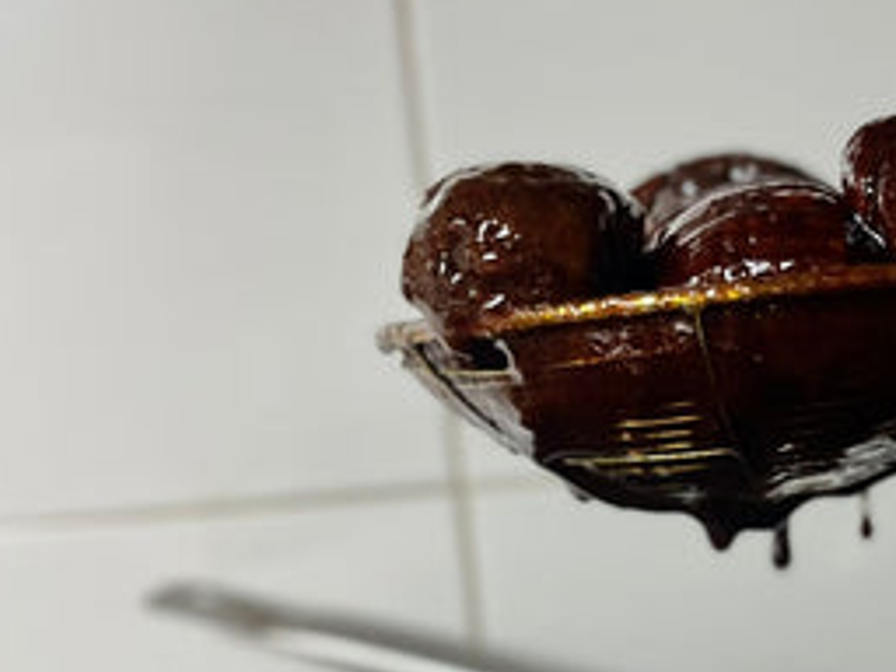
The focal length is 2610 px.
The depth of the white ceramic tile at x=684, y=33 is 64.9 centimetres.
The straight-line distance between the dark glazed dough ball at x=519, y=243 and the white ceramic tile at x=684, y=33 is 21.6 centimetres.
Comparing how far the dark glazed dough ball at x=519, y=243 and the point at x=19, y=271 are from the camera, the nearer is the dark glazed dough ball at x=519, y=243.
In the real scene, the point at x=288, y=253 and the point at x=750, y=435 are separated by 24.3 centimetres, point to point.
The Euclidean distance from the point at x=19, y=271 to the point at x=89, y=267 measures 1.8 centimetres.
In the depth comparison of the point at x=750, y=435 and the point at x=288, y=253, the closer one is the point at x=750, y=435.
